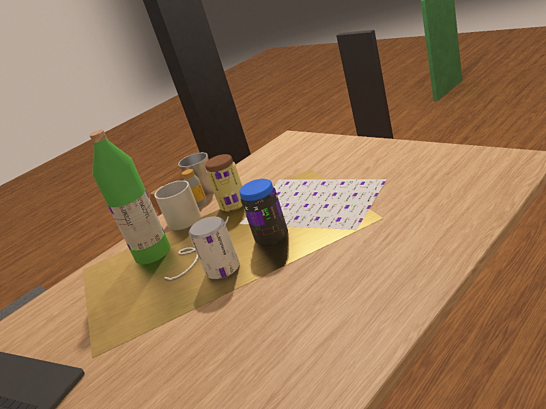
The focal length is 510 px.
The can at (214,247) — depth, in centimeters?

99.4 cm

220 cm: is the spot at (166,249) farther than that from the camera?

no

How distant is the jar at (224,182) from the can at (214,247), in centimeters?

27.5 cm

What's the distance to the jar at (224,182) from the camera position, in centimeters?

123.2 cm

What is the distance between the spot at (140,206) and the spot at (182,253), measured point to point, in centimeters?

14.3 cm

